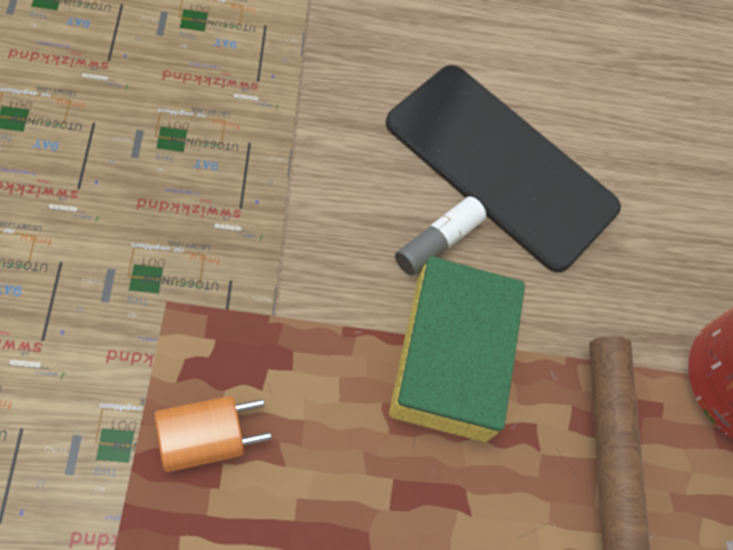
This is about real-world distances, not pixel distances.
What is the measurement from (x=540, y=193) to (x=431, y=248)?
0.309ft

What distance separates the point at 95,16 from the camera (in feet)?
5.430

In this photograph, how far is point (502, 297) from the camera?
1.557ft

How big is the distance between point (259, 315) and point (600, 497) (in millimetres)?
222

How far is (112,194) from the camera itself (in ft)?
4.906

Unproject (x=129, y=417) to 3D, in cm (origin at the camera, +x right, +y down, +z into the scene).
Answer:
(-39.1, 23.6, 133.2)

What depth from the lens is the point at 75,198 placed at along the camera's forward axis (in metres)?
1.480

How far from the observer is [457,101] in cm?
56.1

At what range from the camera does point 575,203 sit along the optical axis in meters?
0.540

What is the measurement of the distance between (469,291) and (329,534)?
0.517 feet

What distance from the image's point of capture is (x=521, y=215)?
0.530 meters

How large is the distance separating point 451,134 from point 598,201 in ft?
0.356

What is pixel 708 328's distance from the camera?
1.648 ft

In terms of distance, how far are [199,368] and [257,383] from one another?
0.034 m

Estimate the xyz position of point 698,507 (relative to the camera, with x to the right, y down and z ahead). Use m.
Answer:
(0.195, 0.136, 0.474)

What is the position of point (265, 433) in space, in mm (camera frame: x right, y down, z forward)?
(-55, 87, 440)

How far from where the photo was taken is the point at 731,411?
0.472 meters
